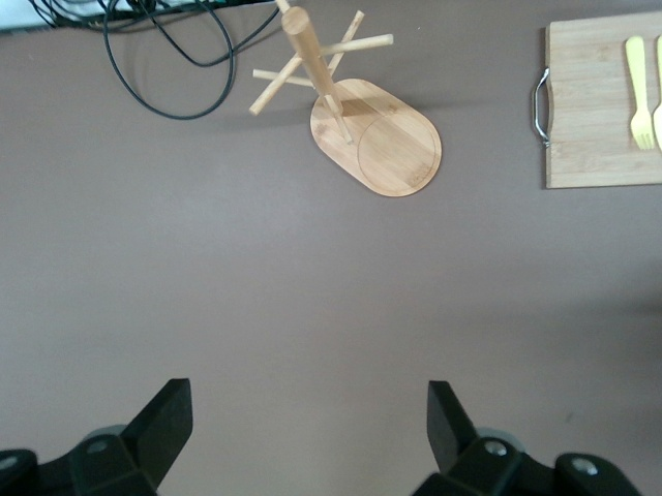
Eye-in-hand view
What's the camera's distance to pixel (x=22, y=237) in cm? -> 72.3cm.
distance camera pixel (x=214, y=198)
(in cm) -> 67.5cm.
Pixel (x=104, y=171) is less than 30cm from camera, true? -> No.
Distance of pixel (x=17, y=31) from the lens in cm? -> 70.0cm.
Who is nearer to the camera, pixel (x=220, y=386) or pixel (x=579, y=41)? -> Pixel (x=579, y=41).
